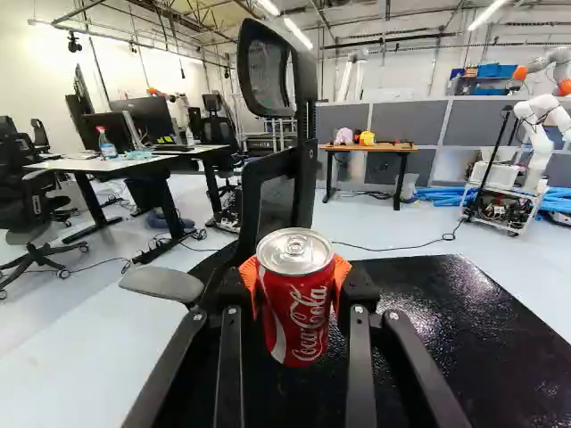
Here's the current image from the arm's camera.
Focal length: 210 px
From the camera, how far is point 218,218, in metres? Around 2.200 metres.
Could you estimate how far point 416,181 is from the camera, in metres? Estimated at 2.663 metres.
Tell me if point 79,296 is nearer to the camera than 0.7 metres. Nope
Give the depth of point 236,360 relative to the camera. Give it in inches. It's 3.8 inches away.
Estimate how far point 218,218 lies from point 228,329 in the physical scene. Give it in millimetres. The distance is about 2219 millimetres.
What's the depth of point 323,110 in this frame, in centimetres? That's 273.8 centimetres.
